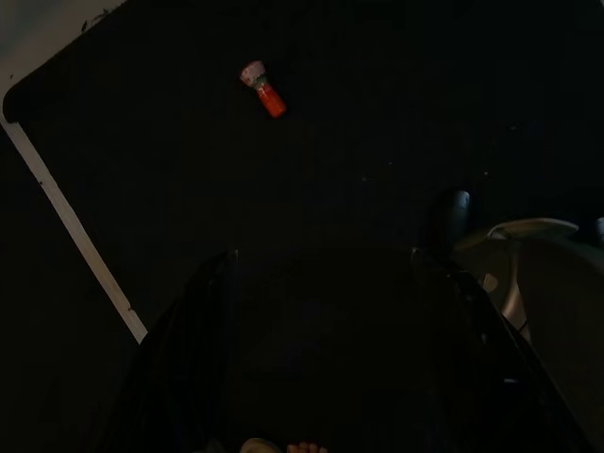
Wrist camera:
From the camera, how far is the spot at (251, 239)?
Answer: Approx. 24.3 in.
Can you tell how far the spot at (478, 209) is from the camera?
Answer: Approx. 22.2 in.
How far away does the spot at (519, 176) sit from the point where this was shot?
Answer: Approx. 21.7 in.
